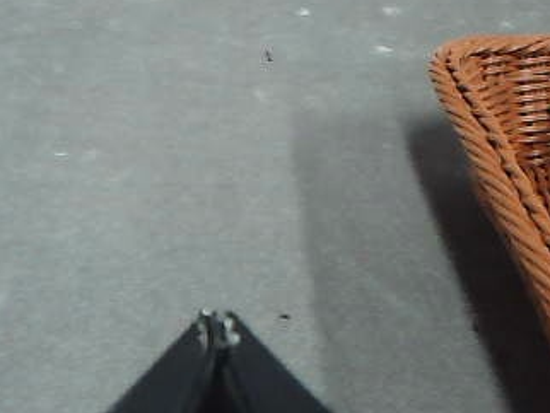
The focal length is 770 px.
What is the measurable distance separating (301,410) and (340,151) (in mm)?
316

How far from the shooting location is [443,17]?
0.561 metres

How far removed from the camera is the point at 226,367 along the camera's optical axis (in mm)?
110

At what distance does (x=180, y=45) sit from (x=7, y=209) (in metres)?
0.203

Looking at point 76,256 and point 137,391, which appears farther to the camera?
point 76,256

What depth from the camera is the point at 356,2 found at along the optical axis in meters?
0.584

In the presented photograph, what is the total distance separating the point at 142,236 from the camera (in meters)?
0.340

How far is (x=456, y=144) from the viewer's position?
16.33 inches

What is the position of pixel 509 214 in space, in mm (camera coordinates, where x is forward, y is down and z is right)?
(260, 2, 76)

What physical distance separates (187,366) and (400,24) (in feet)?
1.566

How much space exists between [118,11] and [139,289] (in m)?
0.312

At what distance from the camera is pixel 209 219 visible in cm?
35.3

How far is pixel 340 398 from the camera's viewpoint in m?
0.272

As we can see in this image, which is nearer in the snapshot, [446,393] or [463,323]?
[446,393]

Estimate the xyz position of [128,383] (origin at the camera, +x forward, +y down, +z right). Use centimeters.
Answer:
(27.1, 6.2, -5.1)

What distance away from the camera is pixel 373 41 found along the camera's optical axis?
522 millimetres

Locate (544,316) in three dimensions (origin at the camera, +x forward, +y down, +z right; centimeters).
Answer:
(23.1, 3.2, 7.7)

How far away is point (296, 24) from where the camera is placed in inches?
21.46

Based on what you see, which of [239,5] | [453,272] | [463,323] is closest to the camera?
[463,323]

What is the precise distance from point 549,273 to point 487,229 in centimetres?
12.2

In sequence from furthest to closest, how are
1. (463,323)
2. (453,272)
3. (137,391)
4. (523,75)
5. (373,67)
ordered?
(373,67), (523,75), (453,272), (463,323), (137,391)

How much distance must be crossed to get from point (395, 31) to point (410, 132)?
0.139 m

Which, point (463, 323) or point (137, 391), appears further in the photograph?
point (463, 323)
